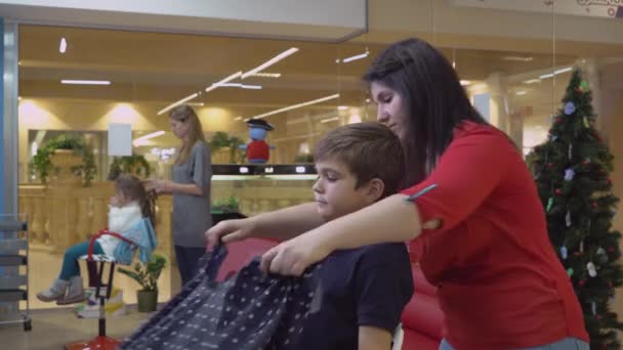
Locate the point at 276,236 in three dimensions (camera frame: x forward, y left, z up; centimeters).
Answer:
(166, 8, -13)

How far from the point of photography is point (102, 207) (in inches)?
292

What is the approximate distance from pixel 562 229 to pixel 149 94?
4.41 meters

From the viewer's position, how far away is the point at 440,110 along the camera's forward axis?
140 centimetres

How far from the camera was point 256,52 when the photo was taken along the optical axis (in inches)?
302

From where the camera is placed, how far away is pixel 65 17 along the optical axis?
668cm

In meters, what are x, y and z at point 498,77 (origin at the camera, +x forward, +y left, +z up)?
(6.23, -1.51, 0.79)

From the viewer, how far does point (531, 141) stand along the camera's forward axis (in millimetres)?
5660

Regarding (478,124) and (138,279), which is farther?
(138,279)

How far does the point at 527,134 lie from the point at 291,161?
2.73m

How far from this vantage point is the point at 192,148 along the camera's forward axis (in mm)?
5488

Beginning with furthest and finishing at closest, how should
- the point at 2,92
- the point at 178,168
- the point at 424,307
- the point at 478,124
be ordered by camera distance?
the point at 2,92 → the point at 178,168 → the point at 424,307 → the point at 478,124

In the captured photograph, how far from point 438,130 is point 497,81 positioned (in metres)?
5.03

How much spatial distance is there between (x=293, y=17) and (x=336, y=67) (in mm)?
1152

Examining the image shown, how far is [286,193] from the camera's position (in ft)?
23.9

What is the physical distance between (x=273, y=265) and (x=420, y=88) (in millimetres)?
473

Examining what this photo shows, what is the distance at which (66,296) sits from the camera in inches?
211

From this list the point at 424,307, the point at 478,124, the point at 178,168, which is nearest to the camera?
the point at 478,124

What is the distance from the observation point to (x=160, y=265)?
280 inches

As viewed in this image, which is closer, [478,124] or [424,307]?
[478,124]

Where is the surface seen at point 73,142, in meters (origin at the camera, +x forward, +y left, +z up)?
(7.35, 2.27, 0.31)

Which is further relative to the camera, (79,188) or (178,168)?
(79,188)

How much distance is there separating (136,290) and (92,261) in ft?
8.03
